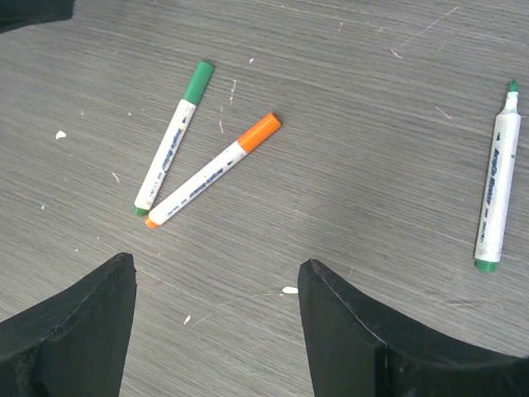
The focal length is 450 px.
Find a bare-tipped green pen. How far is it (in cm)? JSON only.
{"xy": [498, 182], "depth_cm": 25.9}
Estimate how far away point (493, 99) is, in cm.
26.7
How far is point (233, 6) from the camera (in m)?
0.32
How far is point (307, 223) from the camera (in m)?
0.31
